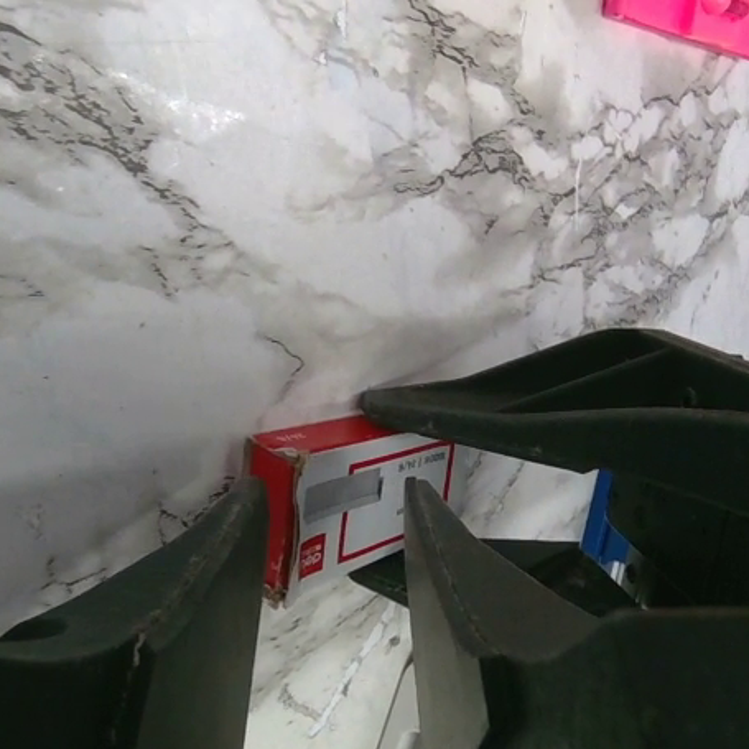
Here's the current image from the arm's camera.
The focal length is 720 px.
**Question:** Along the direction of approach, how far does the silvery staple strip lie ahead of the tips?
**Answer:** Roughly 1.3 centimeters ahead of the tips.

**Question:** Looking at this frame, how far are the fingertips from the red label near (311, 550)?
**Answer:** 2.7 centimeters.

